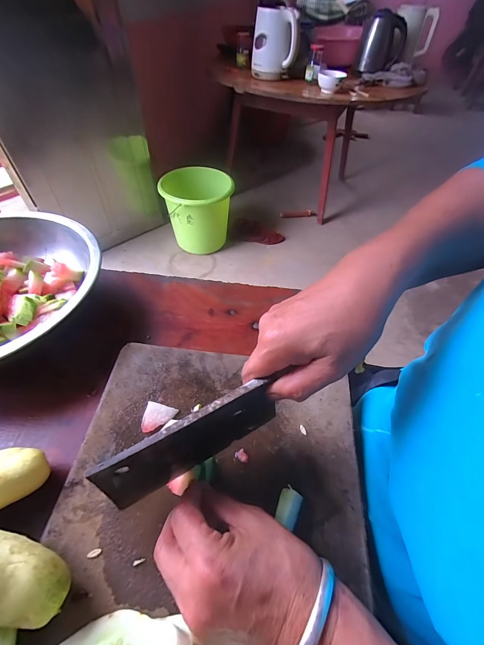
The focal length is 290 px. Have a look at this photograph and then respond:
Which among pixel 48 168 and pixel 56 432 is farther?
pixel 48 168

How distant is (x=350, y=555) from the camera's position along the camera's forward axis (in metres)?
0.241

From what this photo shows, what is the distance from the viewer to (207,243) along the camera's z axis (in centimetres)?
143.3

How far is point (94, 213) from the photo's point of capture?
1362mm

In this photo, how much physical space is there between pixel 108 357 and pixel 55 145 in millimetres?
1216

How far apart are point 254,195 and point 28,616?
1.961 m

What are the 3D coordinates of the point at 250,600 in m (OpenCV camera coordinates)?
(0.005, 0.165, 0.171)

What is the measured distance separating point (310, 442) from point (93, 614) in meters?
0.224

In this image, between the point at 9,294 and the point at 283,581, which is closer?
the point at 283,581

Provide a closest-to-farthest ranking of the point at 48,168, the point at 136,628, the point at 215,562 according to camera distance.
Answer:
the point at 215,562
the point at 136,628
the point at 48,168

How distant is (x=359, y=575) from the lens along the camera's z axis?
0.232m

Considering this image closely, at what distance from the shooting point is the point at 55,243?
445 millimetres

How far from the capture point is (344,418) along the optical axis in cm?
31.3

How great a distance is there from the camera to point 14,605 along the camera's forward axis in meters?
0.188

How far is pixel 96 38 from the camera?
1003mm

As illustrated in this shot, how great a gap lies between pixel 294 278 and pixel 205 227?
490 mm

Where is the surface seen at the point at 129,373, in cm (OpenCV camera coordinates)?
(-13.3, 6.0, 34.1)

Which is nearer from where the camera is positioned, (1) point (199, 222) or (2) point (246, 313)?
(2) point (246, 313)

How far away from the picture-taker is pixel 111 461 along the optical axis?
0.186 m

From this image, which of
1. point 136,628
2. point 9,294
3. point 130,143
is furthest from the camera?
point 130,143

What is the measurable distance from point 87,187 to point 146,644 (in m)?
1.525

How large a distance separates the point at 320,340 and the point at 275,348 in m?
0.032

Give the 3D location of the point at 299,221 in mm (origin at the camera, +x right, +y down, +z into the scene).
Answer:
(336, -592, 1690)
